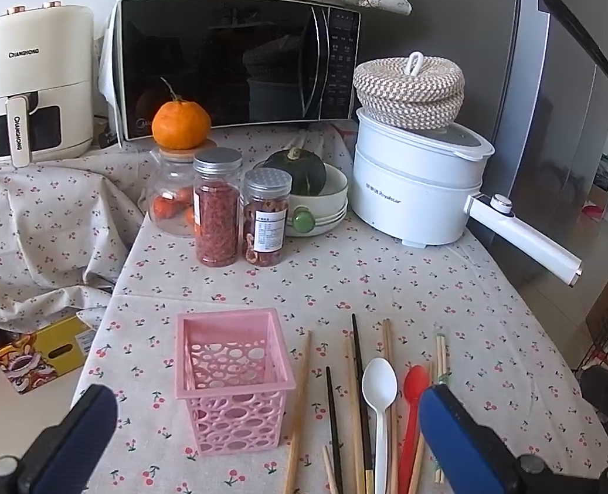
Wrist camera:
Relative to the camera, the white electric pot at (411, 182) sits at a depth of 19.8 in.
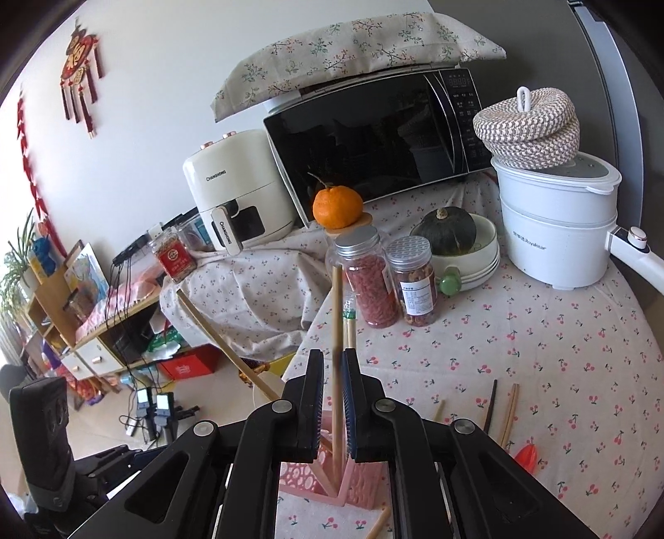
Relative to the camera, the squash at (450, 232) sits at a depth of 13.7 in.
